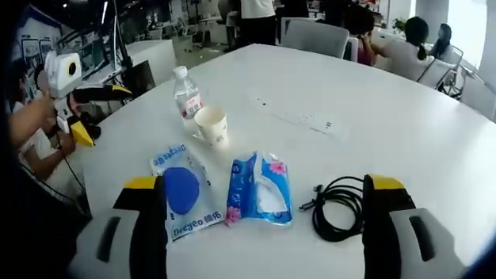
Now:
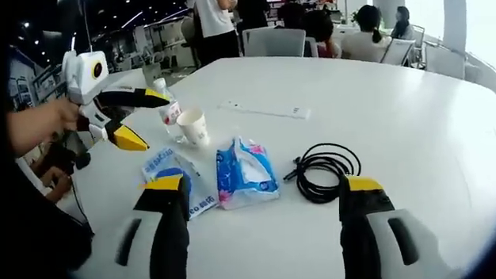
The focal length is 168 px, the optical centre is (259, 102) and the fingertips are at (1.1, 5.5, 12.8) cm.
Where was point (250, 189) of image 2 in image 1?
[263, 220]
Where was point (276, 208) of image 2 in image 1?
[285, 238]
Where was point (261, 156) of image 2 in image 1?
[281, 177]
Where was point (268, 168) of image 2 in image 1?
[285, 194]
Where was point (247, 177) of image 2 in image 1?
[262, 206]
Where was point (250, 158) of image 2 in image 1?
[269, 183]
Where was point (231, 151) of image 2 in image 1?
[250, 165]
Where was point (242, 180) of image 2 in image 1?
[255, 207]
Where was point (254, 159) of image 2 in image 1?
[273, 185]
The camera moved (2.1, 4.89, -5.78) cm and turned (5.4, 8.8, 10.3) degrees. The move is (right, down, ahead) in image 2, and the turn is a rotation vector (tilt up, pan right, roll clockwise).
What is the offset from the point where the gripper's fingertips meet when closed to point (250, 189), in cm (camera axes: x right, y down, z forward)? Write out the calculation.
In image 1: (263, 220)
Lens distortion: too large to triangulate
Estimated depth ≈ 23.9 cm
Right of the camera ≈ -1.3 cm
Down from the camera ≈ 13.7 cm
Offset = (right, down, depth) − fingertips = (-1.3, 13.7, 23.9) − (1.1, 5.5, 12.8) = (-2.4, 8.2, 11.1) cm
If I closed now, would that point be between the fingertips? no
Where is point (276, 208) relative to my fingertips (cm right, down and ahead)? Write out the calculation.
In image 1: (285, 238)
Lens distortion: too large to triangulate
Estimated depth ≈ 24.5 cm
Right of the camera ≈ 2.9 cm
Down from the camera ≈ 18.2 cm
Offset = (right, down, depth) − fingertips = (2.9, 18.2, 24.5) − (1.1, 5.5, 12.8) = (1.8, 12.7, 11.7) cm
If I closed now, would that point be between the fingertips? no
